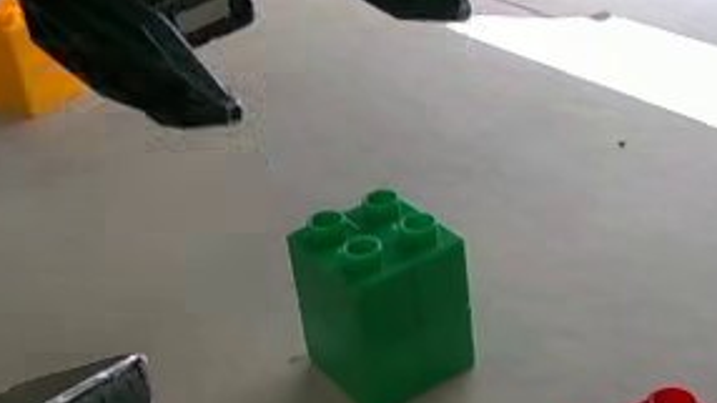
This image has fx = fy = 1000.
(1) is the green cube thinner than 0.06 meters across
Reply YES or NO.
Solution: YES
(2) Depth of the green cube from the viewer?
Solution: 0.228 meters
